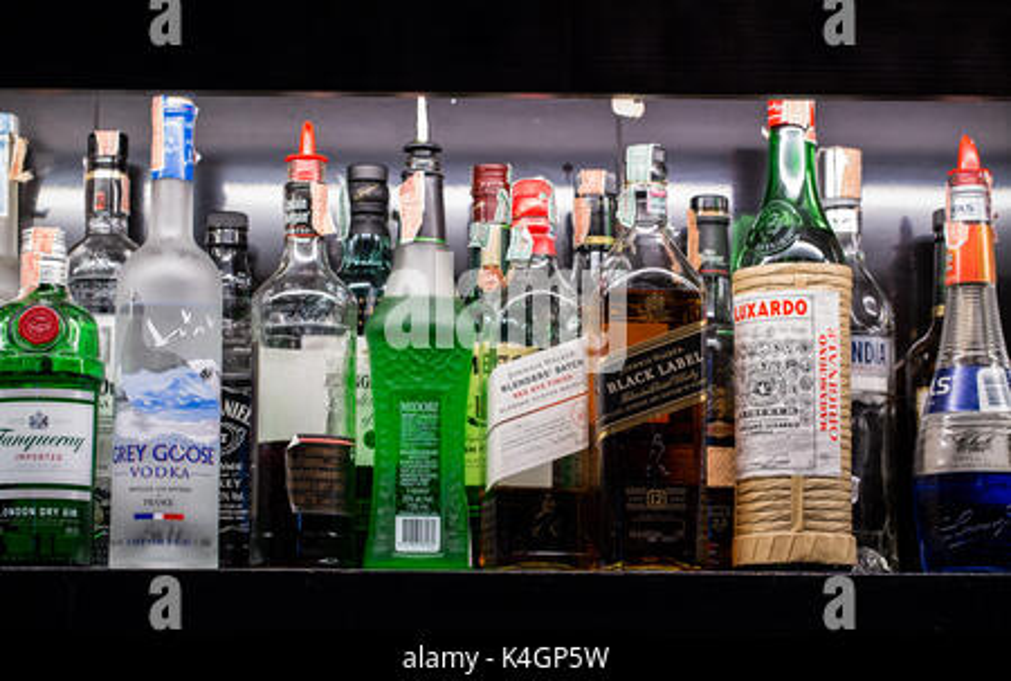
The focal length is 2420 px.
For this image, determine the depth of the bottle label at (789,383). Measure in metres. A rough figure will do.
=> Around 1.71 m.
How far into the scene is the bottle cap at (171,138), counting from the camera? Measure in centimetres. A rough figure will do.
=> Around 174 cm.
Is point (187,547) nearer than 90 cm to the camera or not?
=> No.
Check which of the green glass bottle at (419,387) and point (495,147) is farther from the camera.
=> Point (495,147).
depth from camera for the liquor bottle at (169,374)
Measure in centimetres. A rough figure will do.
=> Around 169 cm.
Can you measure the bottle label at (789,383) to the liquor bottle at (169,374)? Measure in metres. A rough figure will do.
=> Around 0.44 m.
